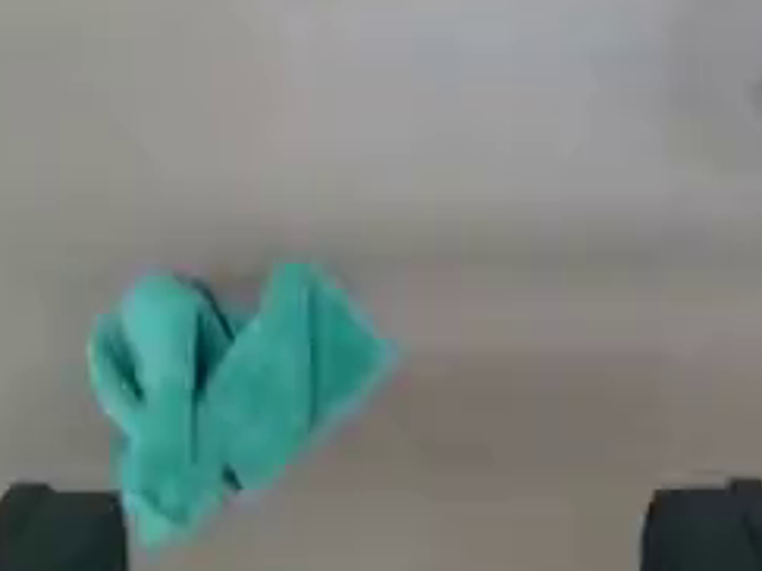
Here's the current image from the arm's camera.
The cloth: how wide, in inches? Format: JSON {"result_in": 5.0}
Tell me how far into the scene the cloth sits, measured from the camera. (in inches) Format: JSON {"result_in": 21.4}
